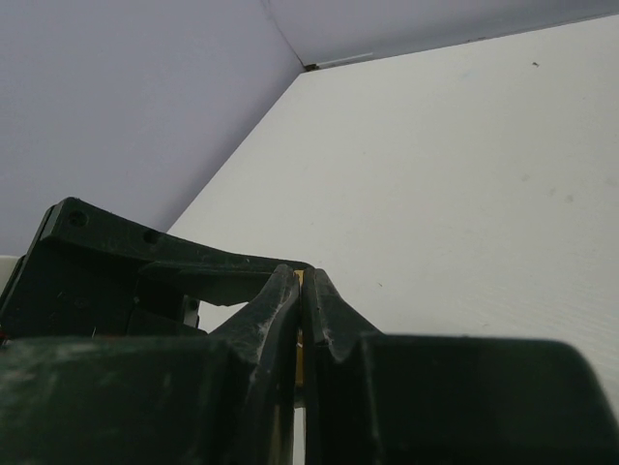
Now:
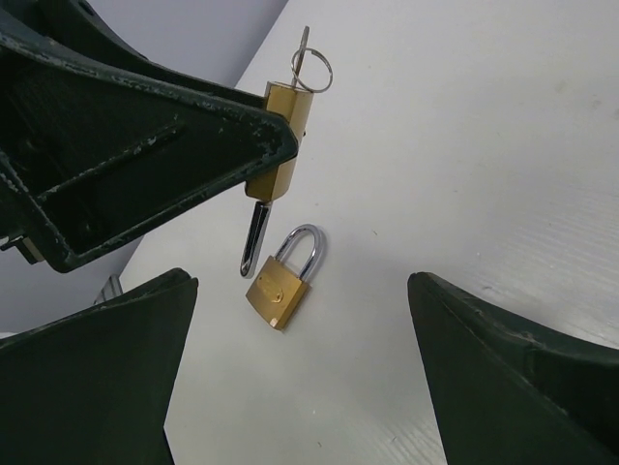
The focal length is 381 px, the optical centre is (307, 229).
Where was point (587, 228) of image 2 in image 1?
[559, 276]
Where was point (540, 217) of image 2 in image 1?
[522, 269]
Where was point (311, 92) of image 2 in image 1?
moved
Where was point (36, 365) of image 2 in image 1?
on the gripper
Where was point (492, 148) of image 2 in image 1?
[478, 219]
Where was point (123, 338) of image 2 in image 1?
on the gripper
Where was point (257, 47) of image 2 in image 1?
[249, 130]
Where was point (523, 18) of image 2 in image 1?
[490, 129]
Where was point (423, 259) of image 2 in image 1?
[427, 304]
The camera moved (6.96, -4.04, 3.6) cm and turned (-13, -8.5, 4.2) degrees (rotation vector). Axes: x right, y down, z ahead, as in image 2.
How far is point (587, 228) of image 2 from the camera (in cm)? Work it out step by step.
Same point in image 1: (559, 276)
Lens distortion: small
Corrected for the turn = (559, 276) rotated by (13, 8.5, -4.2) degrees = (651, 166)
Shift in x = 651 - 587 = 64 px
Pixels from centre = 651 - 307 = 344 px
Depth = (focal length · move right - pixels from centre · move ahead) / shift = (381 · 6.96 - 344 · 3.6) / 64 = (2651.76 - 1238.4) / 64 = 1413.36 / 64 = 22.1 cm
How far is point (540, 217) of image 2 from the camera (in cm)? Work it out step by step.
Same point in image 1: (522, 269)
Lens distortion: small
Corrected for the turn = (522, 269) rotated by (13, 8.5, -4.2) degrees = (605, 162)
Shift in x = 605 - 540 = 65 px
Pixels from centre = 605 - 307 = 298 px
Depth = (focal length · move right - pixels from centre · move ahead) / shift = (381 · 6.96 - 298 · 3.6) / 65 = (2651.76 - 1072.8) / 65 = 1578.96 / 65 = 24.3 cm
